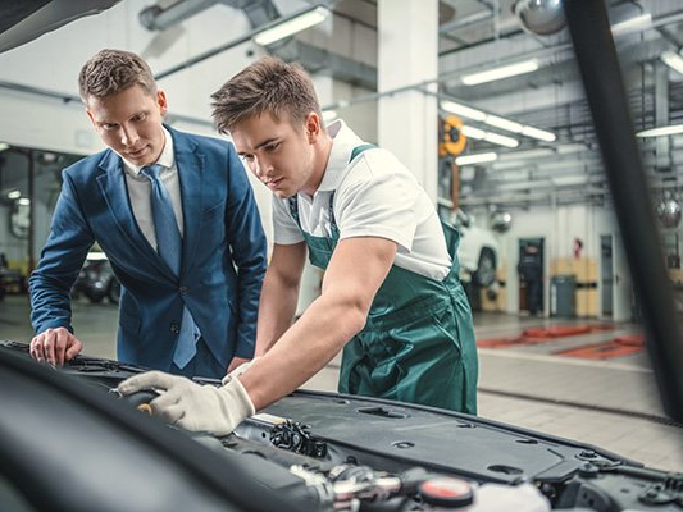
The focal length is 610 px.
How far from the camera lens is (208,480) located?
46cm

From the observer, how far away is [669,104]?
9.41 m

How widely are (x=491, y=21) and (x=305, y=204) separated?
27.5ft

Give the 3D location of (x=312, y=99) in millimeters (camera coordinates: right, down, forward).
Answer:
(-64, -341, 1332)

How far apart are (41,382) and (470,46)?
1029cm

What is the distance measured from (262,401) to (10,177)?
54.3 ft

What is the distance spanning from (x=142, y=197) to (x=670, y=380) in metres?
1.48

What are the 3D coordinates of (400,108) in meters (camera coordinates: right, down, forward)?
(0.68, -1.72, 7.15)

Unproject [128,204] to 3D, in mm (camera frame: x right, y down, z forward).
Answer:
(-586, -143, 1681)

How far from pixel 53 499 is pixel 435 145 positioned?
22.9 ft

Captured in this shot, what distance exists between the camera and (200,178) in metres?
1.75

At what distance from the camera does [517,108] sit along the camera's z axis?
11331 millimetres

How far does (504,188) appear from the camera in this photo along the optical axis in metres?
14.0

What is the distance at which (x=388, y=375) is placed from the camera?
1549 millimetres

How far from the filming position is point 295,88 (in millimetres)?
1279

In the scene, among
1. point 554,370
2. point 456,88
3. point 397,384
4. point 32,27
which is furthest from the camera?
point 456,88

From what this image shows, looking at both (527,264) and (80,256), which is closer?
(80,256)

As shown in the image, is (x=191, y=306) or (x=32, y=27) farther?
(x=191, y=306)

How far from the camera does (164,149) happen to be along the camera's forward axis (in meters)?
1.71

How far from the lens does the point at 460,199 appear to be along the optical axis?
42.2 feet

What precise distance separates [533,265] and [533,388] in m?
8.57

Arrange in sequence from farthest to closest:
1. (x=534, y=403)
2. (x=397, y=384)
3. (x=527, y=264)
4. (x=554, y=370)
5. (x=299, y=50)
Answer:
(x=527, y=264) > (x=299, y=50) > (x=554, y=370) > (x=534, y=403) > (x=397, y=384)

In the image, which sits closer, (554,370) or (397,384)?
(397,384)
